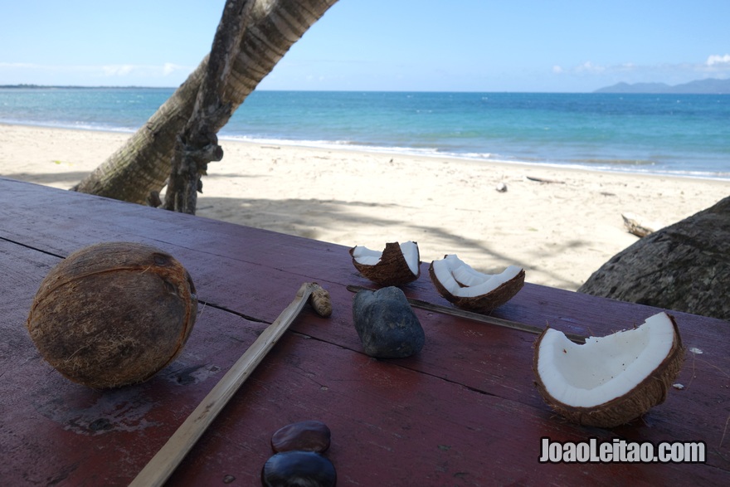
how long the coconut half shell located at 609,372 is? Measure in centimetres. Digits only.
10.7

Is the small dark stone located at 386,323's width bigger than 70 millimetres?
no

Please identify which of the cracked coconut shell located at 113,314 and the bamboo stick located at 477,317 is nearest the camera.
cracked coconut shell

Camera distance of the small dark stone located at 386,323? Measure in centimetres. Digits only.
59.9

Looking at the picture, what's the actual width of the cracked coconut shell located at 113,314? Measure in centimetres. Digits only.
12.3

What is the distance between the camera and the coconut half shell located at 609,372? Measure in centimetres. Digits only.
55.2

